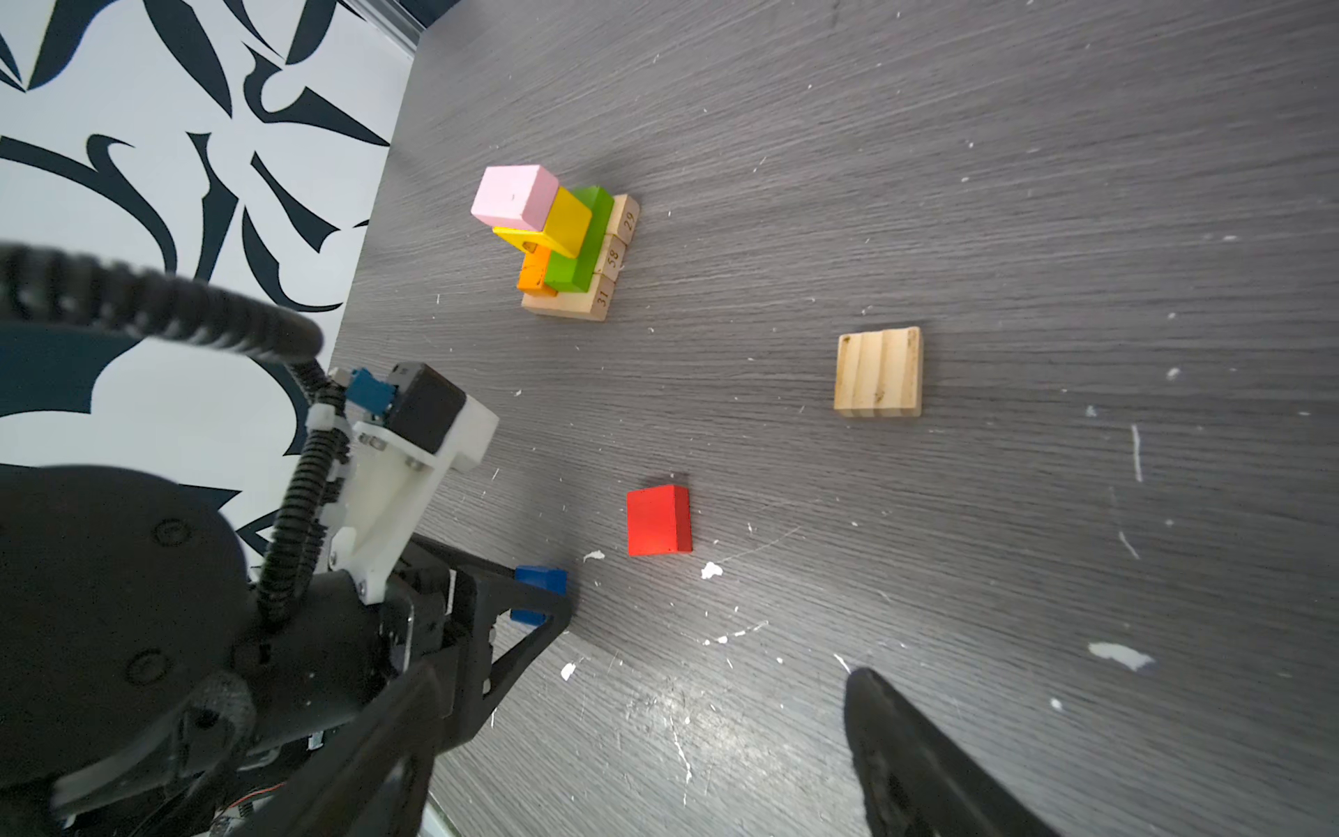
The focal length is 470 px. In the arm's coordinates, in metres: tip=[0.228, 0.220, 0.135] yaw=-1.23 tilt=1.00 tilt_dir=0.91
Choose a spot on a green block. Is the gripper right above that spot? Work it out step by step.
Green block: pixel (569, 274)
Where the gripper would land: (835, 638)
Gap right in the image ≈ -0.122 m
Gap up in the image ≈ 0.188 m
Image right, in the arm's axes = (cos(yaw), sin(yaw)) = (cos(-1.23), sin(-1.23)) = (0.334, -0.942)
Image up, in the arm's axes = (-sin(yaw), cos(yaw)) = (0.942, 0.334)
Move = gap right * image right + gap up * image up = -0.122 * (0.334, -0.942) + 0.188 * (0.942, 0.334) = (0.136, 0.178) m
Target = tip + move = (0.228, 0.220) + (0.136, 0.178) = (0.364, 0.398) m
Distance to move = sqrt(0.136^2 + 0.178^2) = 0.224 m
Lined up (within 0.02 m)? 0.224 >= 0.02, so no
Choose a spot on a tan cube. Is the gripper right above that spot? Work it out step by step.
Tan cube: pixel (881, 358)
Where the gripper would land: (835, 638)
Gap right in the image ≈ 0.035 m
Gap up in the image ≈ 0.095 m
Image right, in the arm's axes = (cos(yaw), sin(yaw)) = (cos(-1.23), sin(-1.23)) = (0.334, -0.942)
Image up, in the arm's axes = (-sin(yaw), cos(yaw)) = (0.942, 0.334)
Move = gap right * image right + gap up * image up = 0.035 * (0.334, -0.942) + 0.095 * (0.942, 0.334) = (0.101, -0.001) m
Target = tip + move = (0.228, 0.220) + (0.101, -0.001) = (0.329, 0.219) m
Distance to move = sqrt(0.101^2 + (-0.001)^2) = 0.101 m
Lined up (within 0.02 m)? 0.101 >= 0.02, so no
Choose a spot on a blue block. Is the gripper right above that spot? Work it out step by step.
Blue block: pixel (555, 585)
Where the gripper would land: (835, 638)
Gap right in the image ≈ -0.153 m
Gap up in the image ≈ 0.019 m
Image right, in the arm's axes = (cos(yaw), sin(yaw)) = (cos(-1.23), sin(-1.23)) = (0.334, -0.942)
Image up, in the arm's axes = (-sin(yaw), cos(yaw)) = (0.942, 0.334)
Move = gap right * image right + gap up * image up = -0.153 * (0.334, -0.942) + 0.019 * (0.942, 0.334) = (-0.033, 0.150) m
Target = tip + move = (0.228, 0.220) + (-0.033, 0.150) = (0.195, 0.370) m
Distance to move = sqrt((-0.033)^2 + 0.150^2) = 0.154 m
Lined up (within 0.02 m)? 0.154 >= 0.02, so no
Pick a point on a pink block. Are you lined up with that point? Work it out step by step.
Pink block: pixel (518, 190)
Where the gripper would land: (835, 638)
Gap right in the image ≈ -0.114 m
Gap up in the image ≈ 0.210 m
Image right, in the arm's axes = (cos(yaw), sin(yaw)) = (cos(-1.23), sin(-1.23)) = (0.334, -0.942)
Image up, in the arm's axes = (-sin(yaw), cos(yaw)) = (0.942, 0.334)
Move = gap right * image right + gap up * image up = -0.114 * (0.334, -0.942) + 0.210 * (0.942, 0.334) = (0.160, 0.178) m
Target = tip + move = (0.228, 0.220) + (0.160, 0.178) = (0.388, 0.398) m
Distance to move = sqrt(0.160^2 + 0.178^2) = 0.239 m
Lined up (within 0.02 m)? 0.239 >= 0.02, so no
